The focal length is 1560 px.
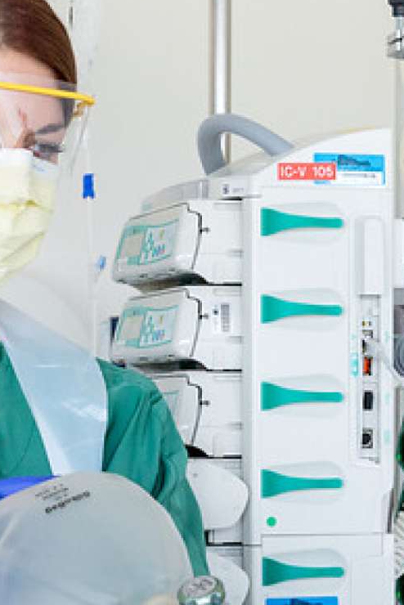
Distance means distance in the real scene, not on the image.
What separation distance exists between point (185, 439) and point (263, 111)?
7.49 ft

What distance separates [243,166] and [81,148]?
566mm

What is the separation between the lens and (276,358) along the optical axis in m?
2.27

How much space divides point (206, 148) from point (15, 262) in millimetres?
869

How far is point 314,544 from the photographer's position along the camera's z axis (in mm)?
2275

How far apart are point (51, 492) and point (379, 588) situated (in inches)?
39.8

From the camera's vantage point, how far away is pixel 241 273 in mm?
2309

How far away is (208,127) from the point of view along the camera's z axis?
2.54m

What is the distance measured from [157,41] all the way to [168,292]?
2.10 m

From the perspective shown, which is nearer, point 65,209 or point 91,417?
point 91,417

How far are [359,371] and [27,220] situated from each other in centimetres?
69

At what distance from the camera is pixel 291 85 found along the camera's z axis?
14.7ft

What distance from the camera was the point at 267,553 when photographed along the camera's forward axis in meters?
2.27

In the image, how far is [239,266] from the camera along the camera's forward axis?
2309 millimetres

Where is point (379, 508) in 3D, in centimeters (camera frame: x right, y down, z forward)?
(26, 30, 229)

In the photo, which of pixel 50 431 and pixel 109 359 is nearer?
pixel 50 431

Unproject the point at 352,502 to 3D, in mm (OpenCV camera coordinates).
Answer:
(221, 294, 2279)

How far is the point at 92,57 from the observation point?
206cm

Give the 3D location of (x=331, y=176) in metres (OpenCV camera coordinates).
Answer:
(0.19, -0.18, 2.29)

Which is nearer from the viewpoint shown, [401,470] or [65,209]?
[401,470]

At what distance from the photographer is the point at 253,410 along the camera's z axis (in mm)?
2265

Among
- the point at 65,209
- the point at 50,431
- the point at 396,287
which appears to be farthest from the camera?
the point at 65,209

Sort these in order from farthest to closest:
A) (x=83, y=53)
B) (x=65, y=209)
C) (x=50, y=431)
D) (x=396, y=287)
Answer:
1. (x=65, y=209)
2. (x=396, y=287)
3. (x=83, y=53)
4. (x=50, y=431)
